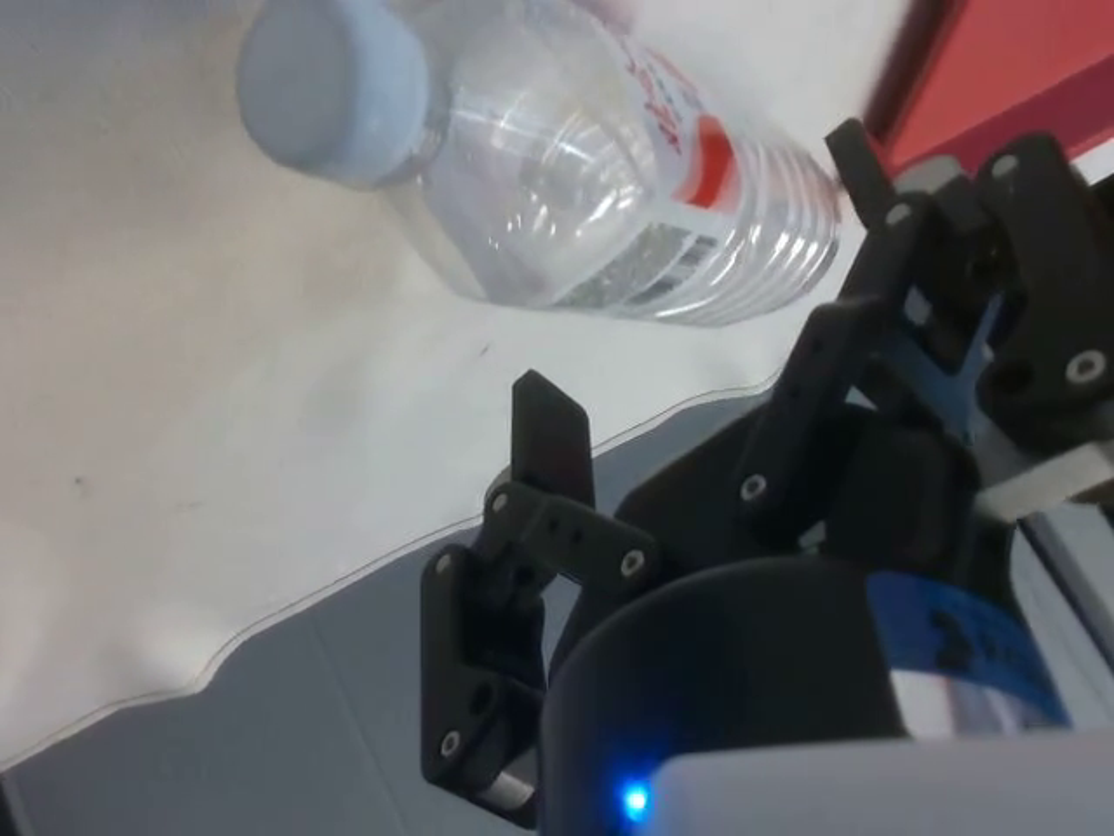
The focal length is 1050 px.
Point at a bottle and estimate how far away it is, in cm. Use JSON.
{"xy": [550, 161], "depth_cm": 21.1}
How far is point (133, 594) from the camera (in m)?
0.492
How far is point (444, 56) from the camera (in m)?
0.195
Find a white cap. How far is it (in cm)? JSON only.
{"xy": [335, 70], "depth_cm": 17.7}
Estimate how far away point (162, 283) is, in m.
0.278
